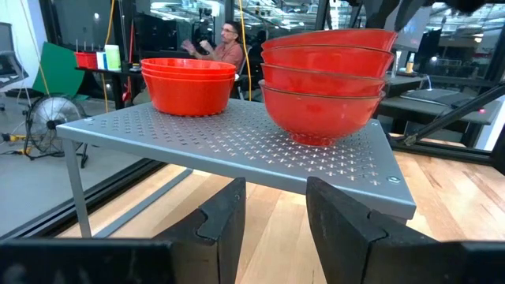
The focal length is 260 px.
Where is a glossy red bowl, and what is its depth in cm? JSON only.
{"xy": [195, 98], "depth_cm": 31.6}
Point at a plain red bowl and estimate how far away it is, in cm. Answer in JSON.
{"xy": [357, 61], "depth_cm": 19.3}
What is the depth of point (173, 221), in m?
0.364
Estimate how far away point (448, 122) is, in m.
0.674
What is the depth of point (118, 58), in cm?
258.3
